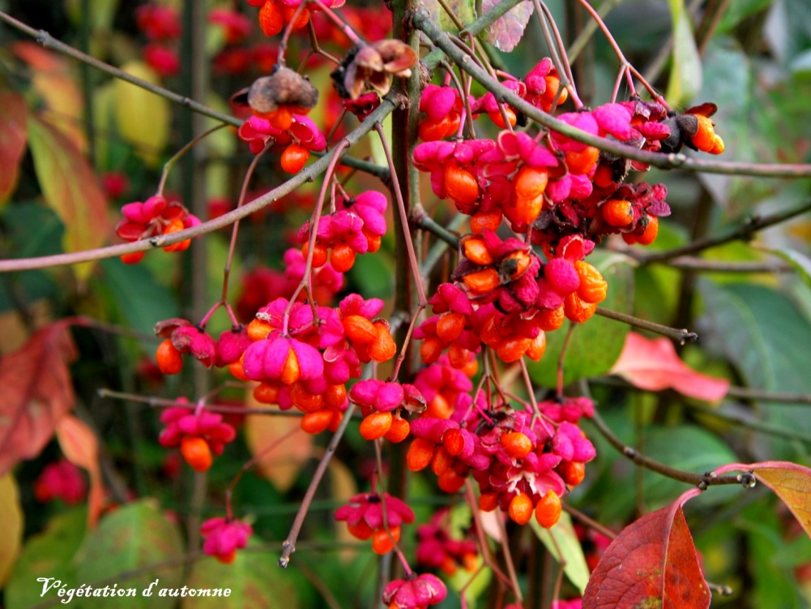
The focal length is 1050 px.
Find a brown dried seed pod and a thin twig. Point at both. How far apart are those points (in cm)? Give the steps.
Brown dried seed pod: pixel (282, 92), depth ≈ 13.2 cm
Thin twig: pixel (314, 489), depth ≈ 14.4 cm
Offset in the image plane ≈ 5.3 cm
Depth offset = 14.4 - 13.2 = 1.2 cm
Straight-line distance = √(offset in the image plane² + depth offset²) = √(5.3² + 1.2²) = 5.4 cm
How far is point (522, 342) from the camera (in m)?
0.14
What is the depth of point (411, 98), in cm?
14.9
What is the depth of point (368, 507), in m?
0.17
